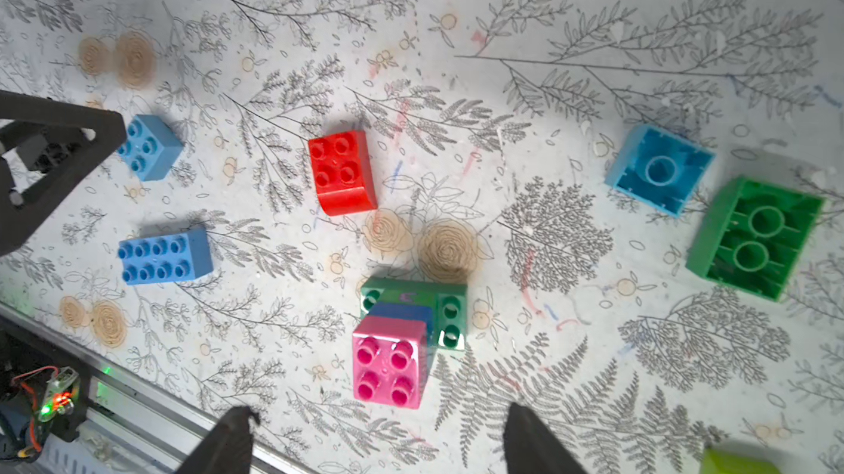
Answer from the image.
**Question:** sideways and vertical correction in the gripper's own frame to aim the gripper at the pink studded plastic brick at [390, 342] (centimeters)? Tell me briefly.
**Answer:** Shift 0.4 cm right and 4.7 cm down.

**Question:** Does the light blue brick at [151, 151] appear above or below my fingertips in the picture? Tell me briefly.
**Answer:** The light blue brick at [151, 151] appears above the fingertips in the picture.

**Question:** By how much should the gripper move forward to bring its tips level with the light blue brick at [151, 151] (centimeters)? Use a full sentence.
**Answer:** The approach depth from the fingertips to the light blue brick at [151, 151] is about 19.6 cm.

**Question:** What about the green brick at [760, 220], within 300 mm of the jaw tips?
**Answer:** yes

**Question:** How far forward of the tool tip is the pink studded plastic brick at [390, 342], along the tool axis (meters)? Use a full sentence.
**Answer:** In the gripper's forward direction, the gap from the tips to the pink studded plastic brick at [390, 342] measures 0.073 m.

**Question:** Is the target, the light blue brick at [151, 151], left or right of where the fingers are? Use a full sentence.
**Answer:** To bring the tool in line with the light blue brick at [151, 151], nudge it left.

